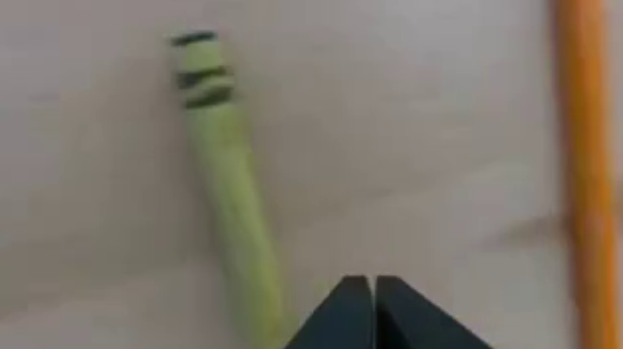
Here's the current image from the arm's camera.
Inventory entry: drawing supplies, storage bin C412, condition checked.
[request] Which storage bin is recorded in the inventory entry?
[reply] The recorded storage bin is C412.
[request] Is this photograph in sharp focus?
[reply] No, the photograph is noticeably blurred.
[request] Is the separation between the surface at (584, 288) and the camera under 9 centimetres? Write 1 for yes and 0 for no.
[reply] 0
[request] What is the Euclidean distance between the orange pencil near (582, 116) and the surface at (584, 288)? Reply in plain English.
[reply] I get 3.8 centimetres.
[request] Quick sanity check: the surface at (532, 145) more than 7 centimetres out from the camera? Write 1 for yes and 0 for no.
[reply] 1
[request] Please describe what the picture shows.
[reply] The picture shows a yellow-green crayon with dark bands and a long, thin orange object lying on a pale surface, with dark gripper tips at the bottom edge.
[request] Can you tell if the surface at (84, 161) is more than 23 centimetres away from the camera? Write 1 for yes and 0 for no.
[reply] 0
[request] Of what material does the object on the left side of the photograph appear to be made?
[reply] It appears to be made of wax, with a paper wrapper around it.
